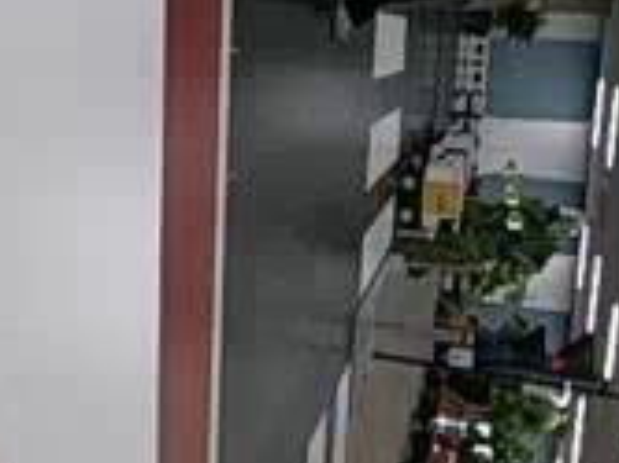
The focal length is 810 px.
farther from lens, the surface at (339, 38) or the surface at (202, 90) - the surface at (339, 38)
farther from lens, the surface at (220, 20) or the surface at (531, 57) - the surface at (531, 57)
farther from lens, the surface at (572, 131) or the surface at (209, 275) - the surface at (572, 131)
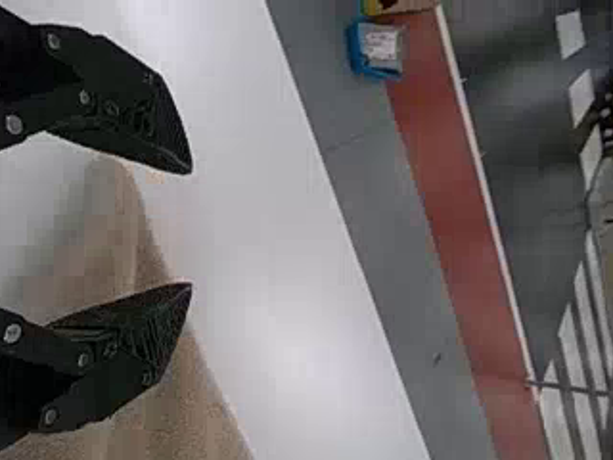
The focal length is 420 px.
farther from lens, the surface at (531, 165) or the surface at (389, 263) - the surface at (531, 165)
farther from lens, the surface at (476, 330) or the surface at (504, 98) - the surface at (504, 98)
farther from lens, the surface at (259, 432) or the surface at (514, 160) - the surface at (514, 160)
